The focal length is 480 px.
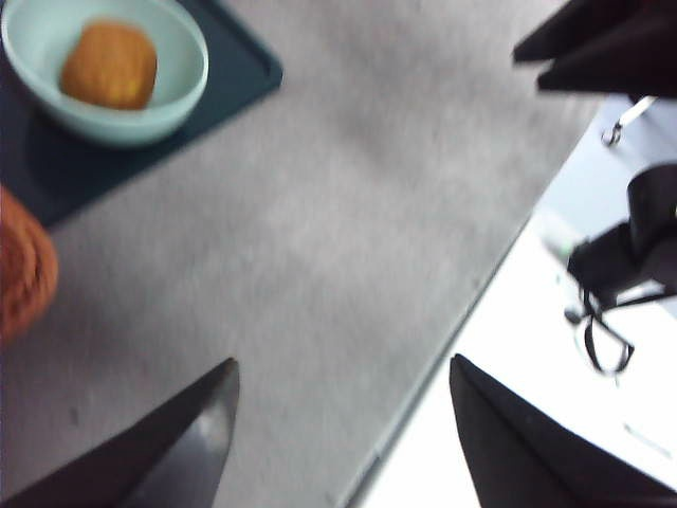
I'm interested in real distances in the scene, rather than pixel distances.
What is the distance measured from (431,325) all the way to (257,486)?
0.592ft

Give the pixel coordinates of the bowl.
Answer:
(168, 102)

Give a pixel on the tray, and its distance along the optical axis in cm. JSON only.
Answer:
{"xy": [229, 68], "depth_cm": 41.8}

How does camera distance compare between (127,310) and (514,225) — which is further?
(514,225)

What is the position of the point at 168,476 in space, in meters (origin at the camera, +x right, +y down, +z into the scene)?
(-0.031, 0.039, 0.084)

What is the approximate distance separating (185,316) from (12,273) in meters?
0.105

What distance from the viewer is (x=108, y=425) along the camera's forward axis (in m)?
0.273

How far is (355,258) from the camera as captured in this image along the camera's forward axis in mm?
392

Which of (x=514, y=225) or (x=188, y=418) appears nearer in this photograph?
(x=188, y=418)

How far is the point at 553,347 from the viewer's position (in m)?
0.440

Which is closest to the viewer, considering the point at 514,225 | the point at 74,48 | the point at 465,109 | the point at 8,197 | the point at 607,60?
the point at 607,60

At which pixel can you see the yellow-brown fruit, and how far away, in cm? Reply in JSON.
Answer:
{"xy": [110, 66], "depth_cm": 31.6}

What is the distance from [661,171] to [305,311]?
13.44 inches

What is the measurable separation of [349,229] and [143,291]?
16.8 centimetres

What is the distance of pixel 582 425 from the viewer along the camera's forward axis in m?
0.414

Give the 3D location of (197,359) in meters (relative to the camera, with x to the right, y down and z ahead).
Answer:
(-0.095, 0.067, 0.308)

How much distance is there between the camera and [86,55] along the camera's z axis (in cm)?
31.3

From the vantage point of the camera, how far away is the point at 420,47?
0.557 metres

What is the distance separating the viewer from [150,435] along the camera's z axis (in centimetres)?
8.4

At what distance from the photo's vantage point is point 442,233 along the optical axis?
1.462 ft
